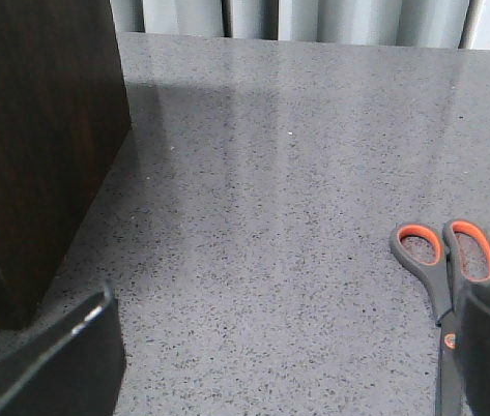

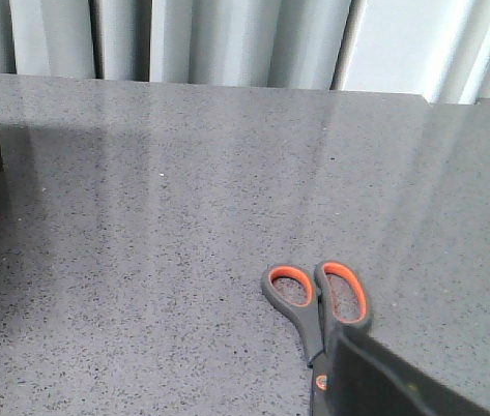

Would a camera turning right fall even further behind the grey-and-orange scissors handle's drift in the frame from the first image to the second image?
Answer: yes
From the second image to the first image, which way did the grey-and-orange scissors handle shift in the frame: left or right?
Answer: right
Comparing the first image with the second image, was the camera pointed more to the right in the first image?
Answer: no
